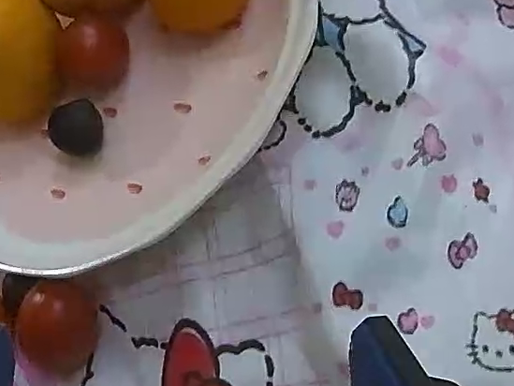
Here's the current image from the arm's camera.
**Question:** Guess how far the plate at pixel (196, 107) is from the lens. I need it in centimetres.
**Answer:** 22.3 centimetres

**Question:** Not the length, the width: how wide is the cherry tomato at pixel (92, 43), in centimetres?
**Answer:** 3.1 centimetres

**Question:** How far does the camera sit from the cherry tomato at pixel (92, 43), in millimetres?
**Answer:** 235 millimetres

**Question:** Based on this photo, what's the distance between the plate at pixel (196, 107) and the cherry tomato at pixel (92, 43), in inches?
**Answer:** 2.1 inches

